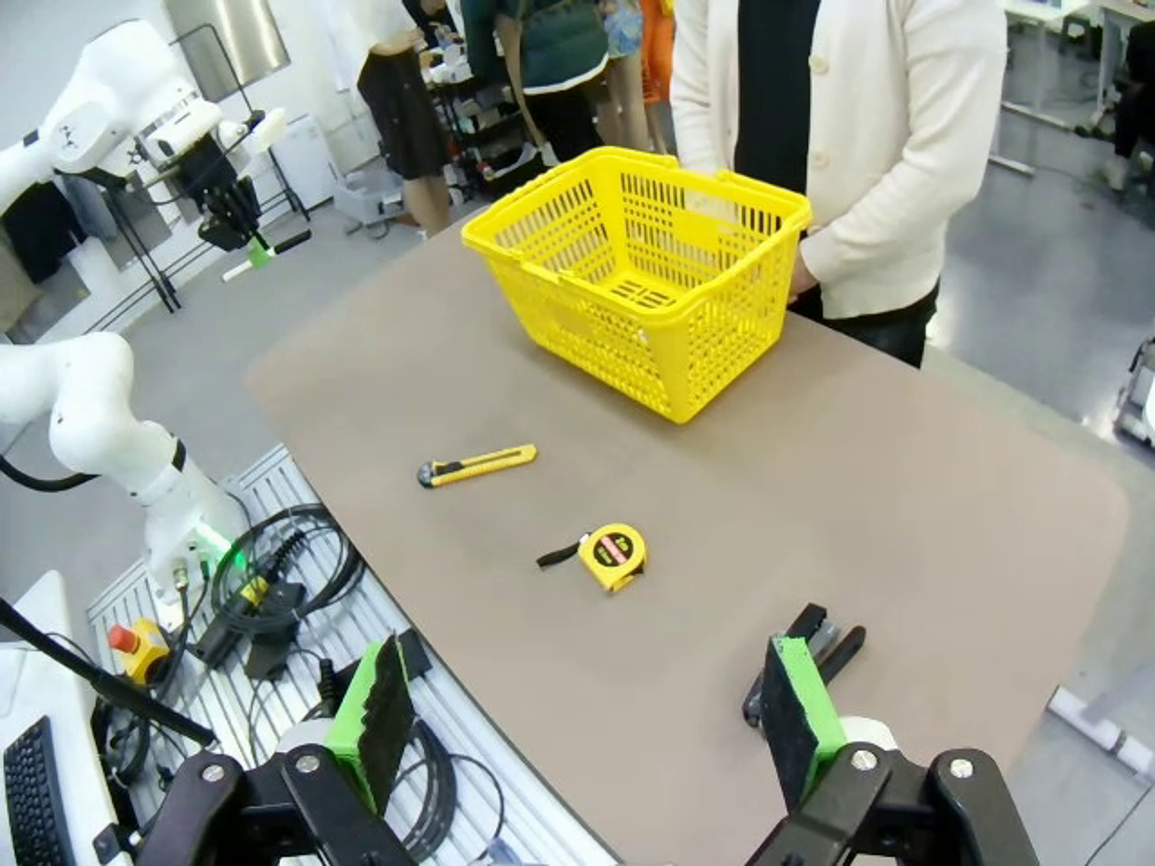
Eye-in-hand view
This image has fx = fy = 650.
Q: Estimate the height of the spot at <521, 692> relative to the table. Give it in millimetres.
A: approx. 0 millimetres
